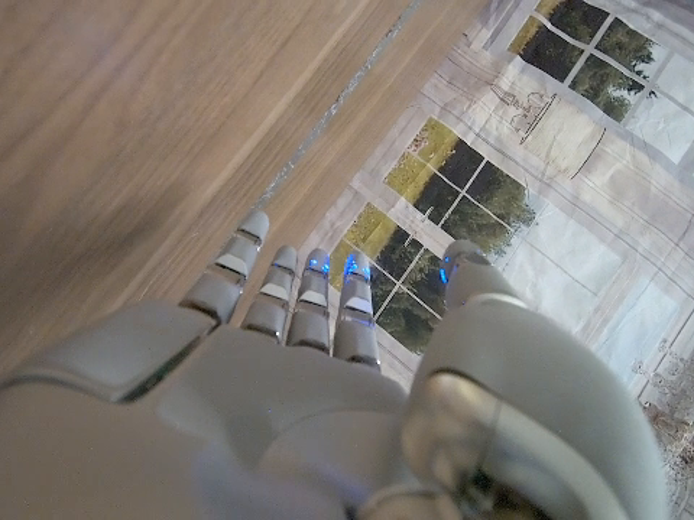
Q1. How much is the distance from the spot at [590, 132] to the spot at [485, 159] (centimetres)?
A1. 17 centimetres

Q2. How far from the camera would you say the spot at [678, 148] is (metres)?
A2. 0.52 metres

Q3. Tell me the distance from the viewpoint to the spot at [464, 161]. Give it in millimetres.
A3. 533 millimetres

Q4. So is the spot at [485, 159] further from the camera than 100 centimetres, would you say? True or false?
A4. False

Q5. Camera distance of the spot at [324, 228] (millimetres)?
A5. 522 millimetres

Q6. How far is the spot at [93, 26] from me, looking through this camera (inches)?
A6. 3 inches

